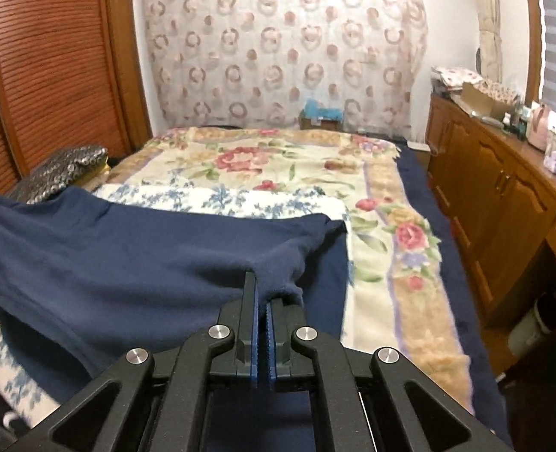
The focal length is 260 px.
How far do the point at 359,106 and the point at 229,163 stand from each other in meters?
1.261

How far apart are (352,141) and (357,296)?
38.15 inches

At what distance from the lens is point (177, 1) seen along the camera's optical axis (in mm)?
1422

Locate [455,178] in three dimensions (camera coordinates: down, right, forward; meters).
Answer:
(-0.282, 1.145, 1.394)

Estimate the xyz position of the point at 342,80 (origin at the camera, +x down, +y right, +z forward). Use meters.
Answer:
(-1.083, 0.508, 1.736)

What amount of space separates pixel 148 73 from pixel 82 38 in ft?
4.043

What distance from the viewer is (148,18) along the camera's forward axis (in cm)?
150.8

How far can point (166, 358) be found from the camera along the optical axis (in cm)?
6.7

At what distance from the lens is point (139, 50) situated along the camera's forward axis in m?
1.690

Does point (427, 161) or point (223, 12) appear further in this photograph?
point (427, 161)

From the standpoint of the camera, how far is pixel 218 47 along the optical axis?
5.534 feet

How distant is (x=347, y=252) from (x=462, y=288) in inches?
20.18

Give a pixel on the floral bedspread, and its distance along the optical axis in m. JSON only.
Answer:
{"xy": [279, 167], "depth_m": 1.099}

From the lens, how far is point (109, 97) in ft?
3.488

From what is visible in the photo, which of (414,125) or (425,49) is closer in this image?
(425,49)

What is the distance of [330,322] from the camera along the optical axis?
253mm

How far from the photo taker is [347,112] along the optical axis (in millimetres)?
1868
